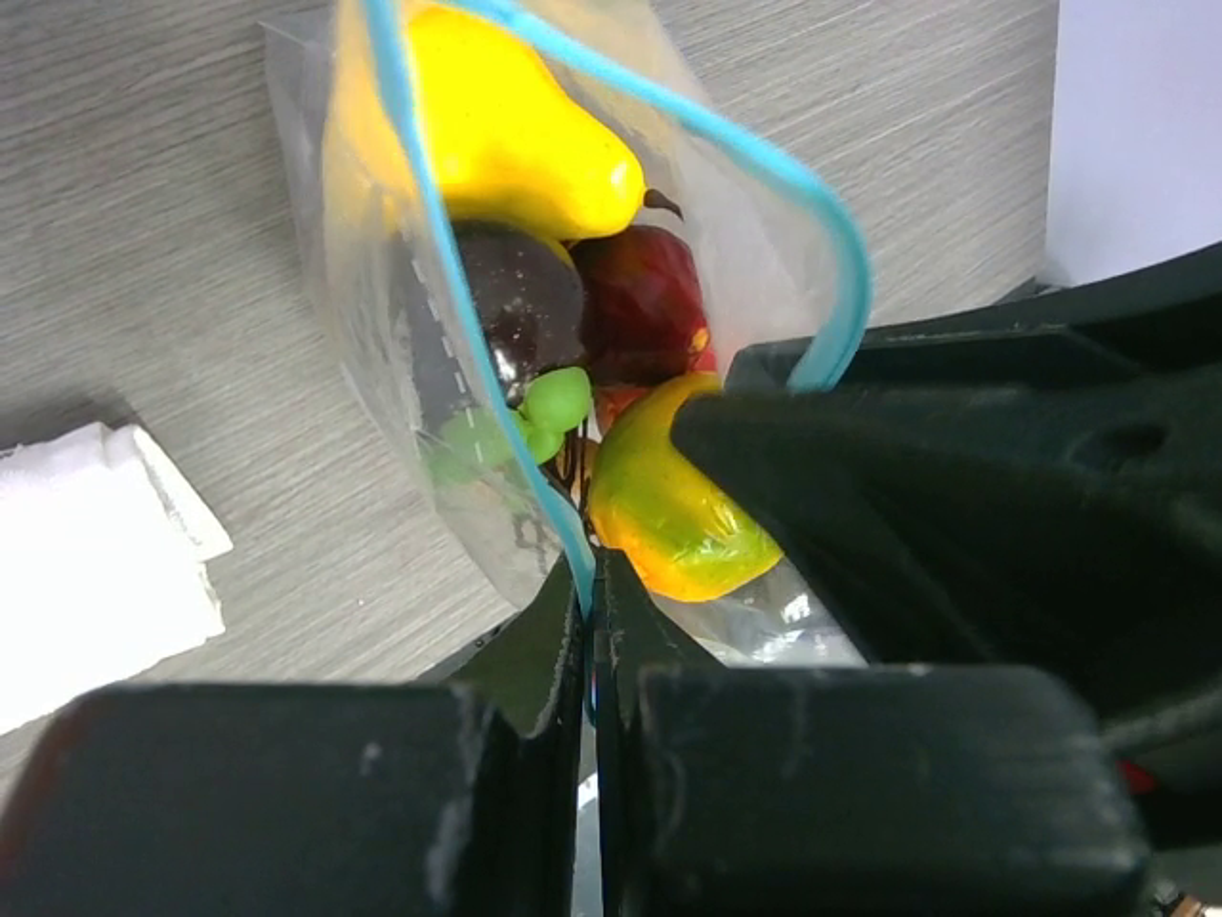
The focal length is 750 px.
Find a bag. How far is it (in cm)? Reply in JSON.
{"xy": [541, 239], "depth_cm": 18.7}
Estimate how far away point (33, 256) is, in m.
0.244
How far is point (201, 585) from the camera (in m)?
0.253
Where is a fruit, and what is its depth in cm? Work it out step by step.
Pixel: (694, 545)
Opposite edges: (637, 404), (708, 598)
Apparent size = sqrt((708 - 637)^2 + (598 - 404)^2) = 207 px
Physical size: about 5.1 cm
Depth = focal length * physical size / apparent size = 750 * 5.1 / 207 = 18.5 cm
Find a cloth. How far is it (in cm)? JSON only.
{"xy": [107, 535], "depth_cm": 23.5}
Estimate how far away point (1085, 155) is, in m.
0.532
